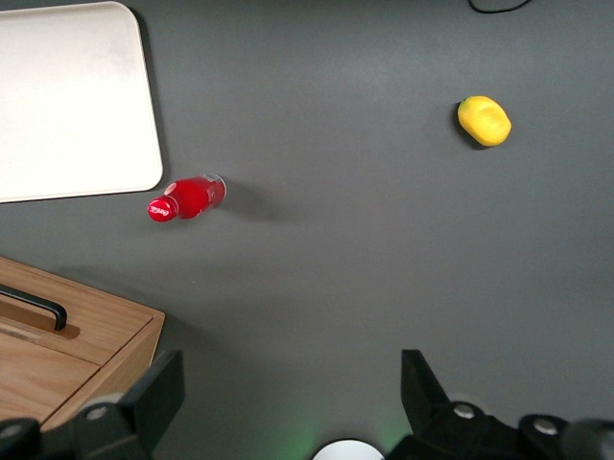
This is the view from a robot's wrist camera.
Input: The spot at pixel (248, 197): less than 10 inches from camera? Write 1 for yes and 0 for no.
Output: 0
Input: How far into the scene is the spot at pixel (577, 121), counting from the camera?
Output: 22.0 inches
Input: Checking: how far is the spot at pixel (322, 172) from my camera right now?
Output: 22.4 inches
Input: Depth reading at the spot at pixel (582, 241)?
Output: 23.6 inches
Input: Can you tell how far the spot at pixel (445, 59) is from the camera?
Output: 21.1 inches
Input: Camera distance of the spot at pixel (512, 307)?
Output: 24.5 inches
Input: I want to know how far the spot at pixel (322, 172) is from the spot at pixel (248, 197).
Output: 4.8 inches
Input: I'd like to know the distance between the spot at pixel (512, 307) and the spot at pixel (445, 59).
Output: 16.4 inches
